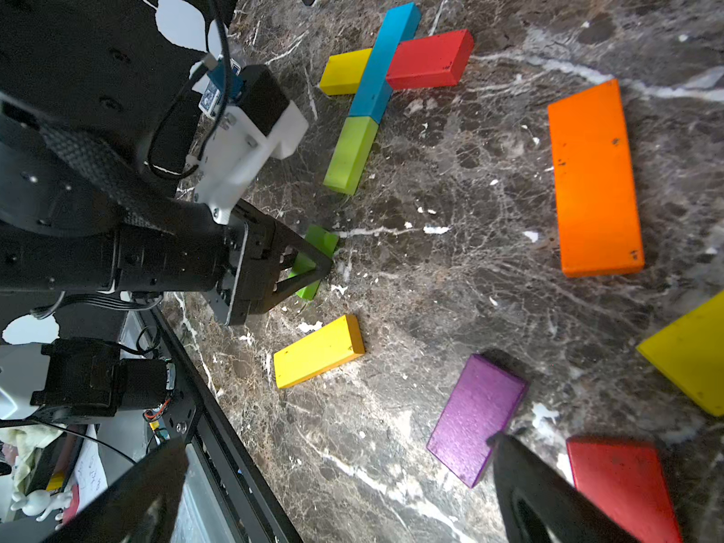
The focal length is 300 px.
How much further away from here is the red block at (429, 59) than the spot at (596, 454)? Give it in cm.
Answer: About 9.8 centimeters.
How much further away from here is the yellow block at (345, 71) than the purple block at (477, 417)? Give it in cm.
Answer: About 12.8 centimeters.
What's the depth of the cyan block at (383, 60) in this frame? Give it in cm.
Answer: Around 26.6 centimeters.
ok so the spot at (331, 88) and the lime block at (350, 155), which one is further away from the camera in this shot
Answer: The spot at (331, 88) is further.
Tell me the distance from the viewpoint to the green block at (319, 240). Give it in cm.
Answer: Close to 26.7 centimeters.
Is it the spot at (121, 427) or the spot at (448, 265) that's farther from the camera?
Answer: The spot at (121, 427) is further away.
